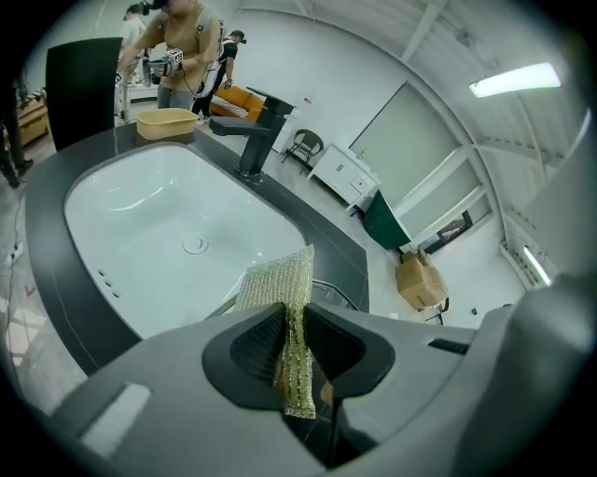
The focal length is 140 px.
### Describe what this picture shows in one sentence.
A gripper holds a shiny, textured sponge-like pad beside a white sink with a black faucet, while people and furniture are visible in the bright room behind.

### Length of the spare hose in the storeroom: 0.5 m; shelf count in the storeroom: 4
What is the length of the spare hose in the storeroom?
0.5 m

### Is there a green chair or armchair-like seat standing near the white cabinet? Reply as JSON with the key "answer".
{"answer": "yes"}

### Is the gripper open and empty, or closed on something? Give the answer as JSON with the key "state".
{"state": "closed on something"}

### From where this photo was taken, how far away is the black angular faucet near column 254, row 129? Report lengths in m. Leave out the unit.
0.21

